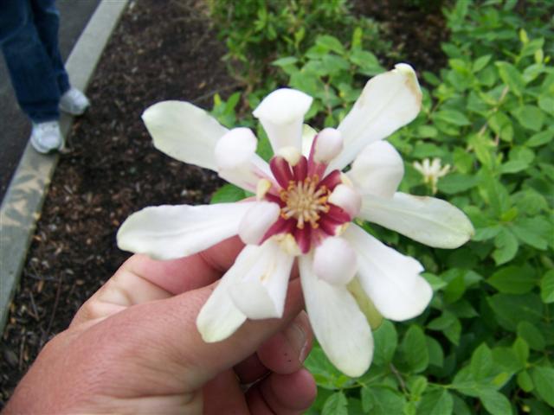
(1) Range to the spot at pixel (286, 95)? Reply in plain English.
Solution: Roughly 23.8 centimetres from the viewpoint.
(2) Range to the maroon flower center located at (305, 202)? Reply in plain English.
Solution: Roughly 24.1 centimetres from the viewpoint.
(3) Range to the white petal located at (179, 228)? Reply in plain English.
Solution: Roughly 23.8 centimetres from the viewpoint.
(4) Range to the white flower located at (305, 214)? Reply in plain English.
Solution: Roughly 24.0 centimetres from the viewpoint.
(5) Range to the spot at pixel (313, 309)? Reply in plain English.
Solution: Roughly 24.1 centimetres from the viewpoint.
